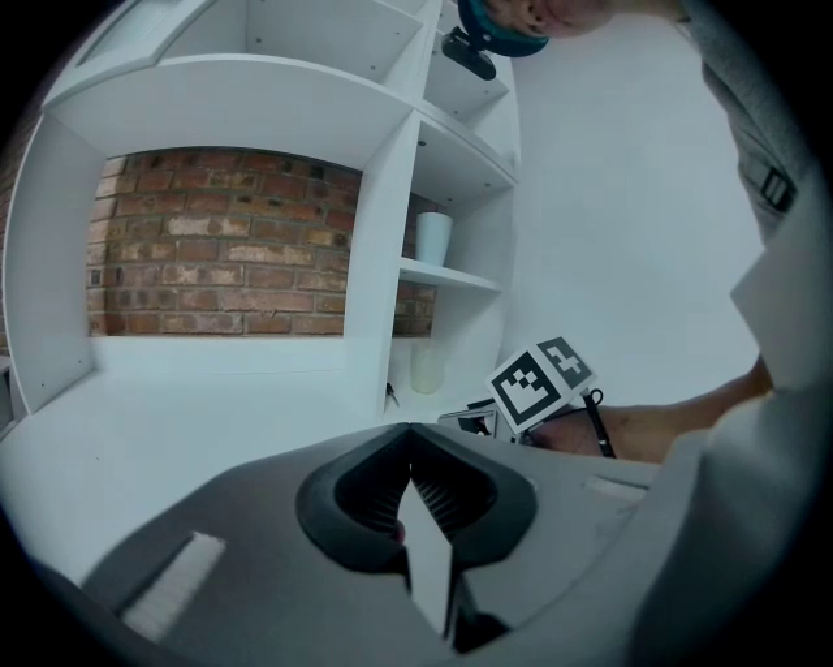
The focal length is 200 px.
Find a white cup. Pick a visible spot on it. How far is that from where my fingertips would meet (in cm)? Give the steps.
Where the fingertips would meet: at (428, 421), depth ≈ 11.0 cm
White cup: at (434, 240), depth ≈ 38.3 cm
Forward = object depth - fingertip depth = 38.3 - 11.0 = 27.3 cm
Right of the fingertips ≈ 3.1 cm
Down from the fingertips ≈ -24.1 cm
Distance = √(forward² + right² + down²) = √(27.3² + 3.1² + (-24.1)²) = 36.5 cm
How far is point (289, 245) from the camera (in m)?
0.426
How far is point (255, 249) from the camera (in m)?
0.383
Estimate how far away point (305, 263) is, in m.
0.459
